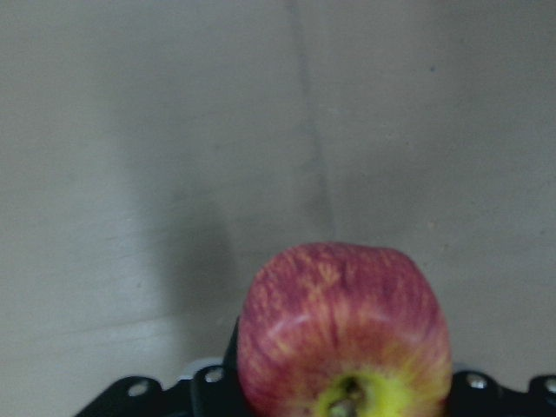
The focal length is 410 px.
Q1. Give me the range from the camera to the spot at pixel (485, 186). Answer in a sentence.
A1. The depth is 22.3 cm.

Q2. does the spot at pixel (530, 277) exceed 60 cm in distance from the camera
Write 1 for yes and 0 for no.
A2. 0

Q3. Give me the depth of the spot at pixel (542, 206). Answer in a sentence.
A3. The spot at pixel (542, 206) sits about 22.5 cm away.

